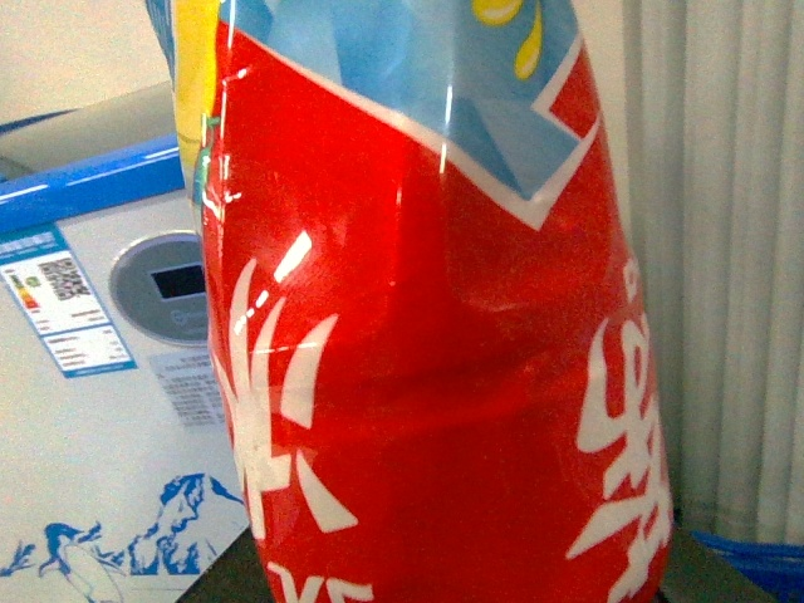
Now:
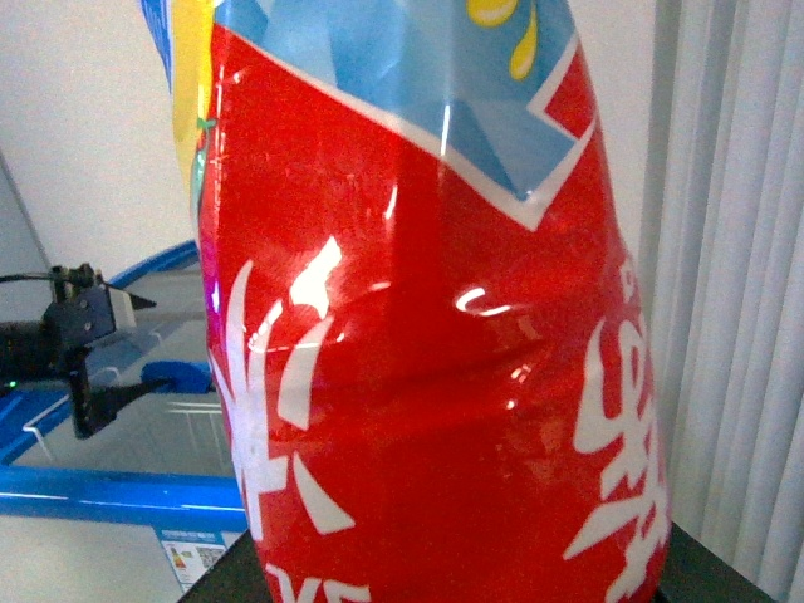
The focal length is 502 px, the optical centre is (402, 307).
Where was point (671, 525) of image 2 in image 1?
on the gripper
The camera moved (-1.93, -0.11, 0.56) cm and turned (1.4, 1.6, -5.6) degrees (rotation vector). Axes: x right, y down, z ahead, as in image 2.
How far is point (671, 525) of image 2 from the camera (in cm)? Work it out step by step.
In image 1: it moves with the camera, so can't triangulate
Depth ≈ 6.8 cm
